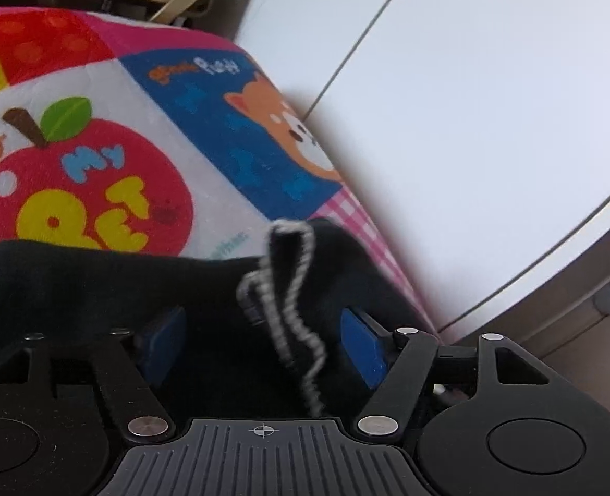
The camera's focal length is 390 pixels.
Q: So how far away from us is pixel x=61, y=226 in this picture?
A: approx. 0.172 meters
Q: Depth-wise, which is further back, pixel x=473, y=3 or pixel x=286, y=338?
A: pixel x=473, y=3
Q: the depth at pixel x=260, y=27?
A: approx. 0.710 meters
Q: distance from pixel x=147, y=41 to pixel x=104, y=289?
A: approx. 0.254 meters
